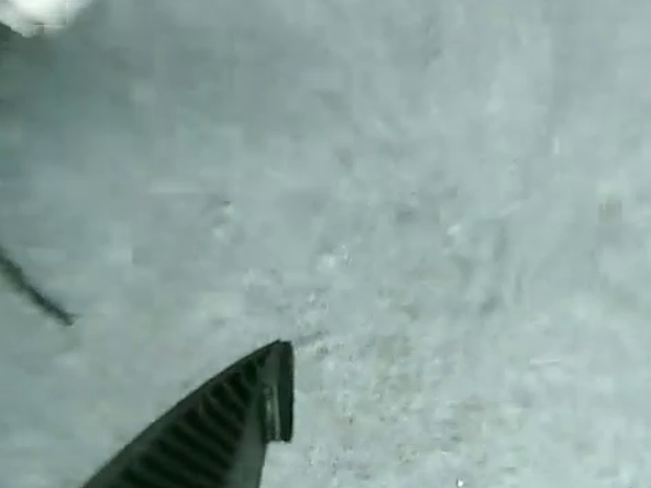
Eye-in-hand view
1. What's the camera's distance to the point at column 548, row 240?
9.5 inches.
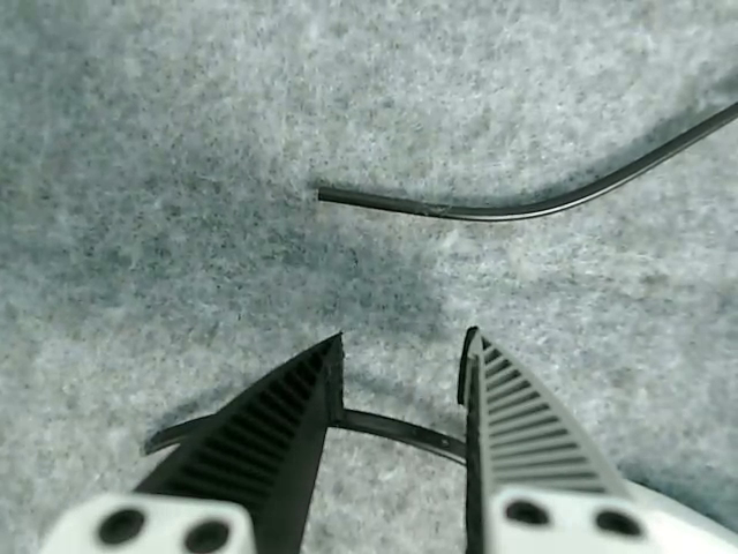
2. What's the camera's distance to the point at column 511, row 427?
3.7 inches.
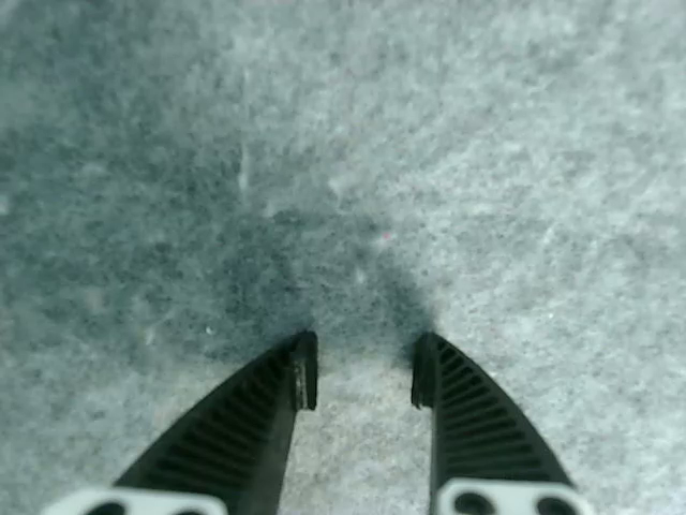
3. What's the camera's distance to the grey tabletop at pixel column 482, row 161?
4.3 inches.
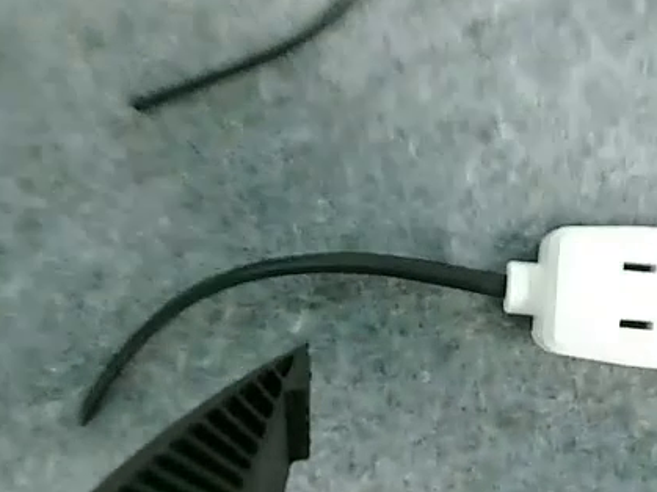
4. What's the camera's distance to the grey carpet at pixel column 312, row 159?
7.0 inches.
